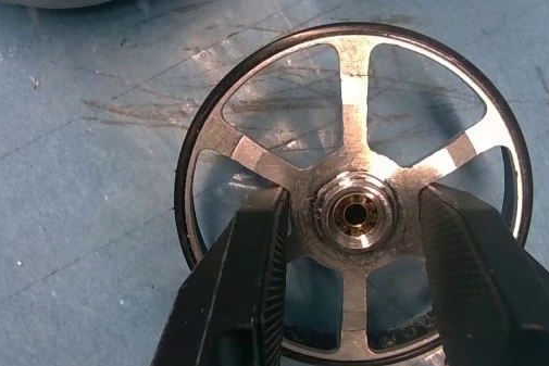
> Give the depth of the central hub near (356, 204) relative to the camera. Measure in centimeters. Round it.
10
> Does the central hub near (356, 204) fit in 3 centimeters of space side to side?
Yes
